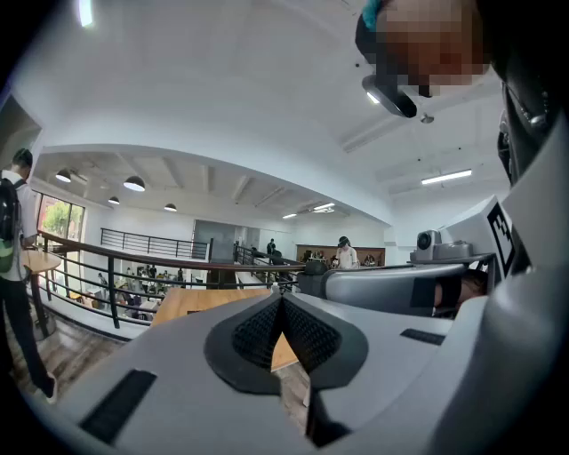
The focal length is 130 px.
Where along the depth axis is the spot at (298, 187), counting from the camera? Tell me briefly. The camera is 1.94 metres from the spot at (298, 187).
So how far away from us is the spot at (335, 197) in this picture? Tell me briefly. Looks like 2.20 metres.
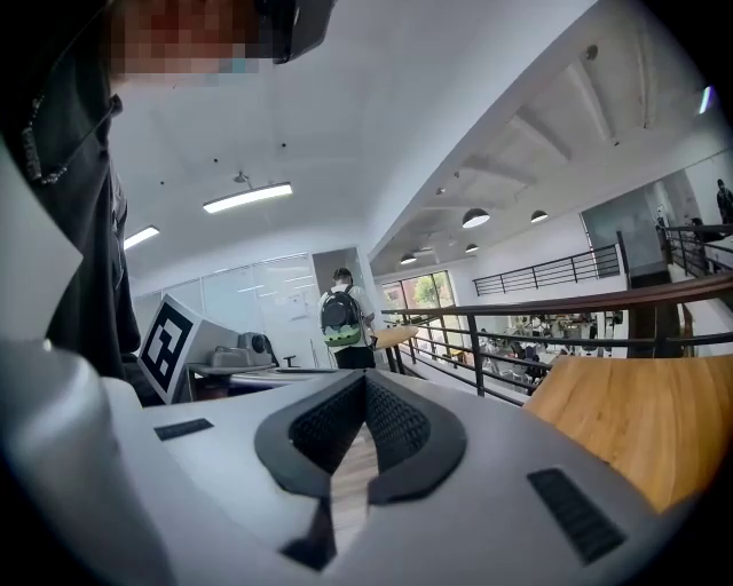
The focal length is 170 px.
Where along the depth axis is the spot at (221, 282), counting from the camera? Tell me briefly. The camera is 2.58 metres from the spot at (221, 282).
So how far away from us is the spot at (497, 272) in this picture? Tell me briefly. Looks like 5.73 metres.
